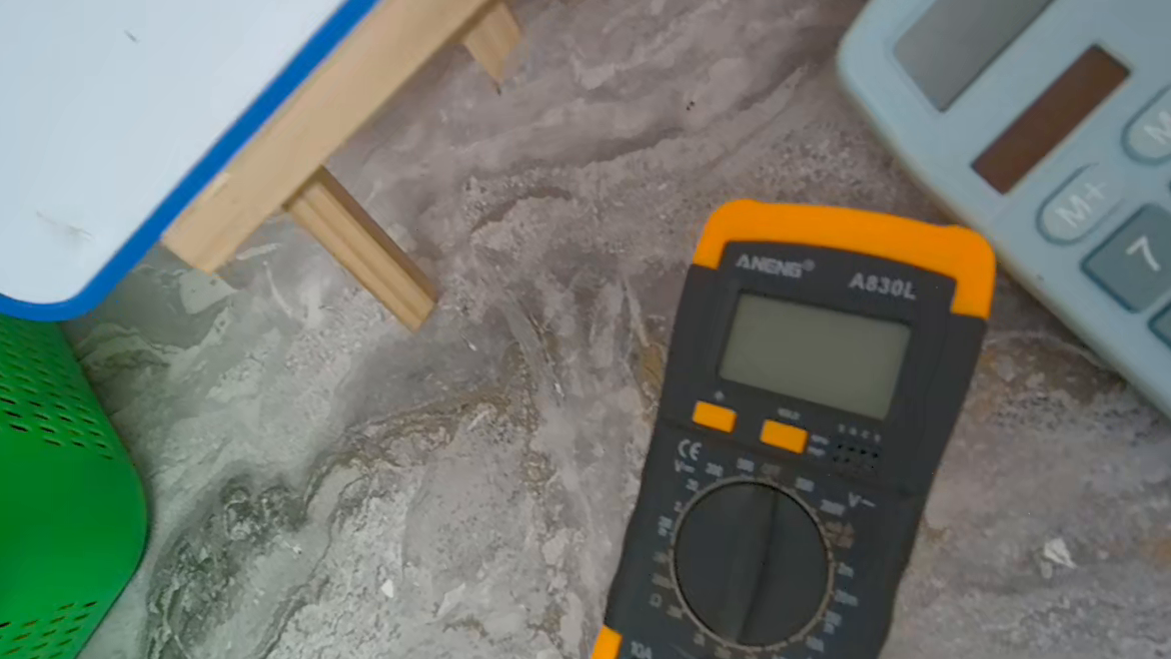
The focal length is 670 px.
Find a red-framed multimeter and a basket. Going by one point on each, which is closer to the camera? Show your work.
Red-framed multimeter: pixel (833, 309), depth ≈ 16.5 cm
Basket: pixel (26, 493), depth ≈ 24.5 cm
Compare the depths: 16.5 < 24.5
Closer: red-framed multimeter
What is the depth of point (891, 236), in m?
0.160
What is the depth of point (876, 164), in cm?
19.4
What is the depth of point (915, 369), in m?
0.156
